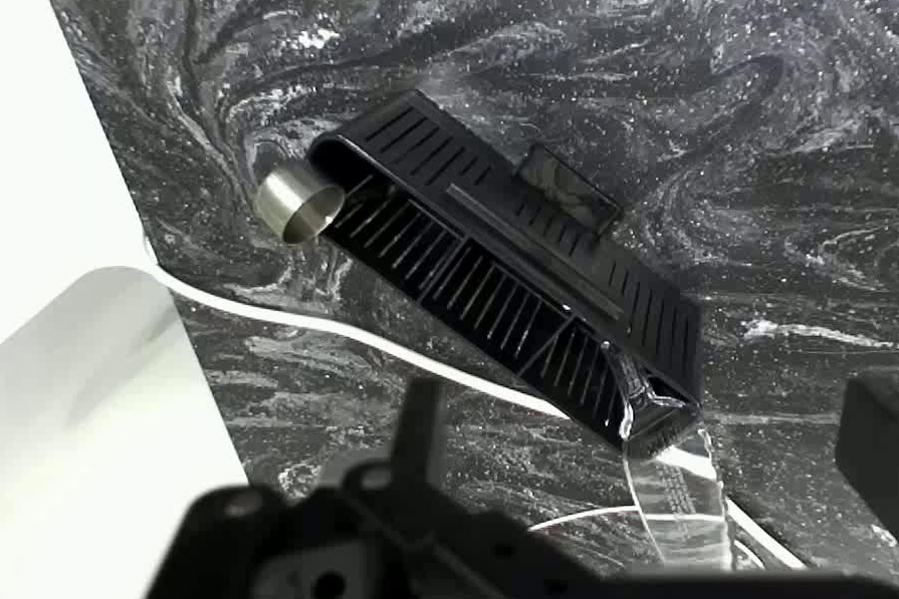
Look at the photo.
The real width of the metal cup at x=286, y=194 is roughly 0.040 m.
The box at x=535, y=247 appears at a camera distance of 0.422 m.
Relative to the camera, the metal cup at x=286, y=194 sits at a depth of 0.386 m.
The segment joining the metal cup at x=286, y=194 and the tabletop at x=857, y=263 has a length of 0.351 m.
